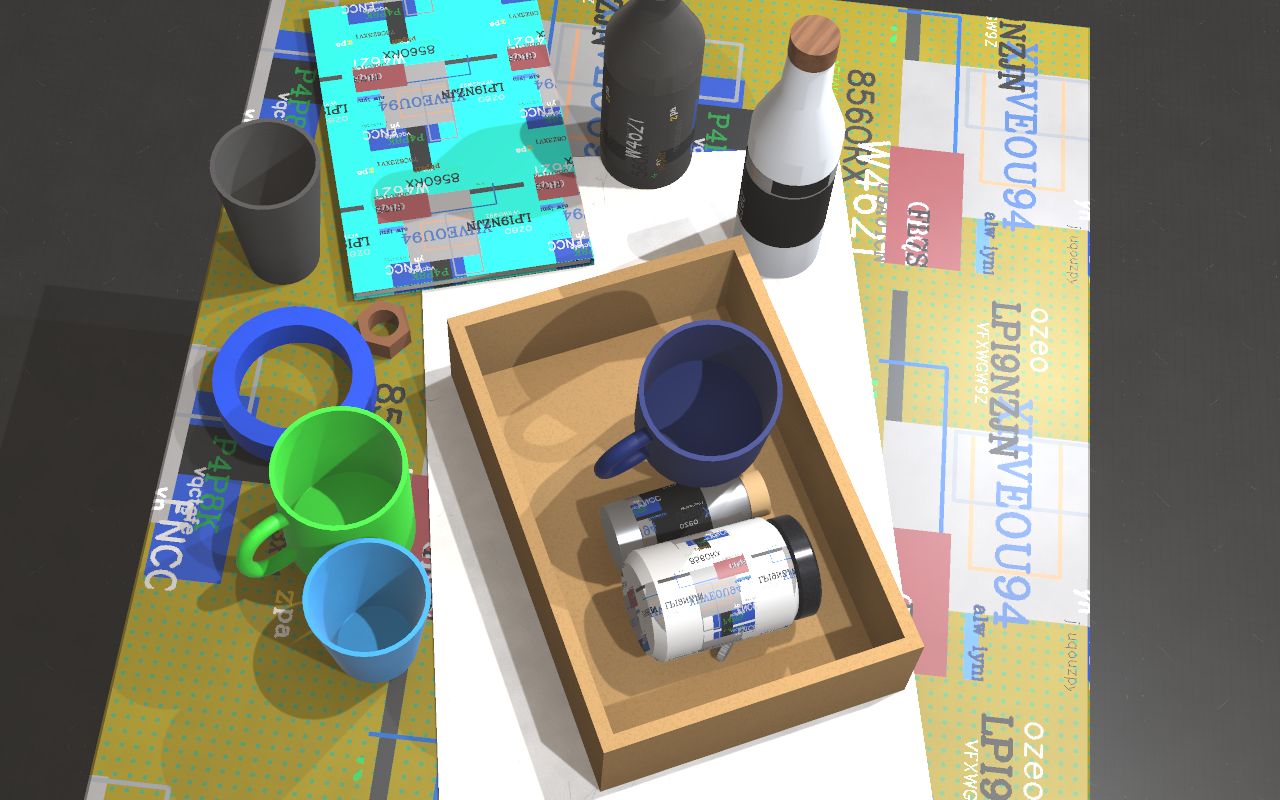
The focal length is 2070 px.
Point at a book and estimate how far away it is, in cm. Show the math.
Pixel: (447, 144)
Edges: (332, 156), (563, 119)
Apparent size = √((563 − 332)² + (156 − 119)²) = 234 px
True size ≈ 16.4 cm
Depth = focal length × true size ÷ apparent size = 2070 × 16.4 ÷ 234 = 145.1 cm
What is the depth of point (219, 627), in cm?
128.3
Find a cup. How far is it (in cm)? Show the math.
Pixel: (271, 178)
Edges: (222, 201), (319, 201)
Apparent size = 319 − 222 = 97 px
True size ≈ 6.2 cm
Depth = focal length × true size ÷ apparent size = 2070 × 6.2 ÷ 97 = 132.3 cm
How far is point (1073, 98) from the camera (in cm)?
149.9
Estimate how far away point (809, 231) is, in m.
1.371
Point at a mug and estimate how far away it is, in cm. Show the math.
Pixel: (333, 489)
Edges: (309, 413), (327, 551)
Apparent size = √((327 − 309)² + (551 − 413)²) = 139 px
True size ≈ 8.6 cm
Depth = focal length × true size ÷ apparent size = 2070 × 8.6 ÷ 139 = 128.1 cm
